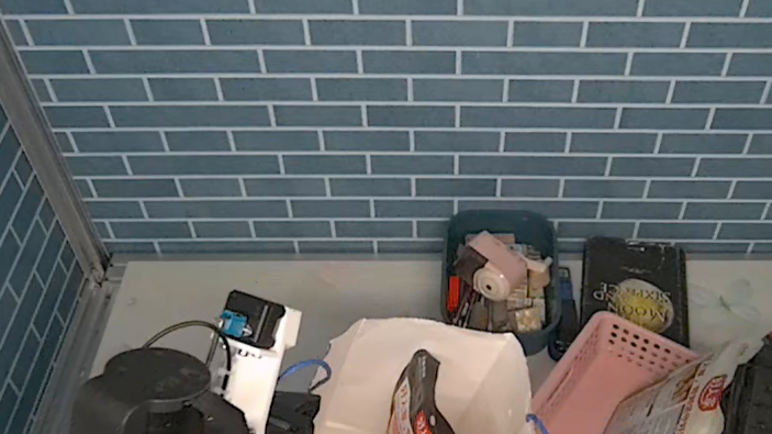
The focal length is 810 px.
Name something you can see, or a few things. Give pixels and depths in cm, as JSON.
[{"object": "black moon book", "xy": [604, 264], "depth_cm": 122.2}, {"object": "pink tape roll", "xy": [503, 274], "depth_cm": 111.7}]
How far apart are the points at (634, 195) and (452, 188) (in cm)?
26.6
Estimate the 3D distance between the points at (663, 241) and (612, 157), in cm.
18.1
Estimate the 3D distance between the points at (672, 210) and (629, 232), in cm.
7.2
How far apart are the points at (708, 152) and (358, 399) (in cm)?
61.7
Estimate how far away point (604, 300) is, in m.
1.166
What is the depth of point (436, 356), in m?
0.812
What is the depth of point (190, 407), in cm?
43.9
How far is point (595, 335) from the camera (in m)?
1.066
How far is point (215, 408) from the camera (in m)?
0.442
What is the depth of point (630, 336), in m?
1.061
